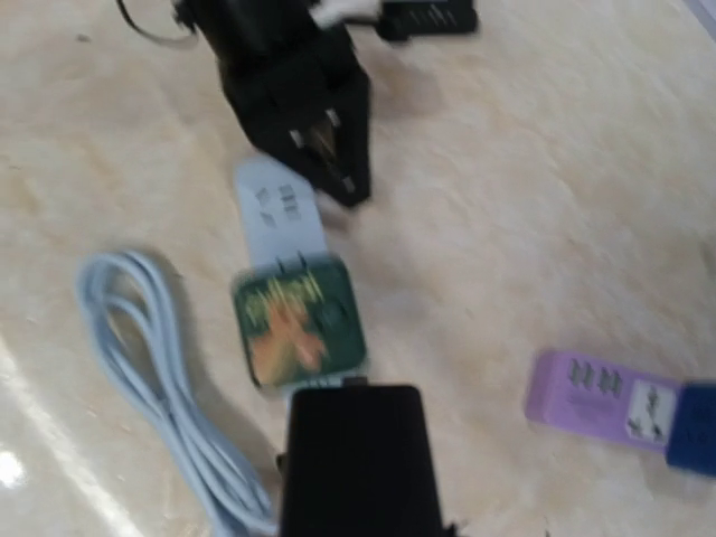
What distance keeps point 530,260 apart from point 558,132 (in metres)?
0.10

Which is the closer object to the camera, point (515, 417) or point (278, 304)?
point (278, 304)

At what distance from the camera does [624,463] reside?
0.37 meters

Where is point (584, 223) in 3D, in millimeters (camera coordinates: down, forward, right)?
(-32, 384, 163)

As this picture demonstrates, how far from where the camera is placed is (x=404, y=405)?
0.340 feet

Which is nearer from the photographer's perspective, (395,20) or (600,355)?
(395,20)

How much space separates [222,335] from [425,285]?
0.13m

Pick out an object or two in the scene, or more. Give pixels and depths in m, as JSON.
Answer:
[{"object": "blurred black block", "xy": [352, 459], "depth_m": 0.093}]

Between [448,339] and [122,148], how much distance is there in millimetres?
242

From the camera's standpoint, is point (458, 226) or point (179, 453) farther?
point (458, 226)

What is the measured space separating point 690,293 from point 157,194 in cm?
38.4

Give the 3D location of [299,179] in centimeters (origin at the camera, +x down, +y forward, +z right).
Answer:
(-5.1, 32.6, -3.1)

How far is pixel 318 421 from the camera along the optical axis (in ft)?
0.33

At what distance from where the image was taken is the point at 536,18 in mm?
400

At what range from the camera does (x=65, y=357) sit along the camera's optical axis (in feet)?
1.07

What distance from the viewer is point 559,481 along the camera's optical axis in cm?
35.9

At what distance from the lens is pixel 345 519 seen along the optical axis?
0.272 ft

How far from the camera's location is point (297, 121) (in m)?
0.27
